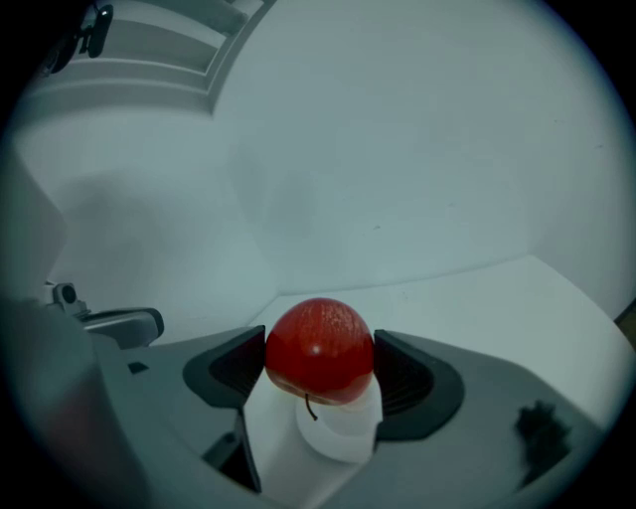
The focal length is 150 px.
The scene depth at the plain white wall near (x=417, y=150) is 236mm.
A string stretched from point (x=283, y=363) to the plain white wall near (x=417, y=150) would measure 382mm.
Point (x=283, y=363) is at a depth of 65mm.
The vector from point (x=403, y=250) to point (x=421, y=257) has a length of 47mm.
From the viewpoint of this photo, point (x=403, y=250) is 322mm away.
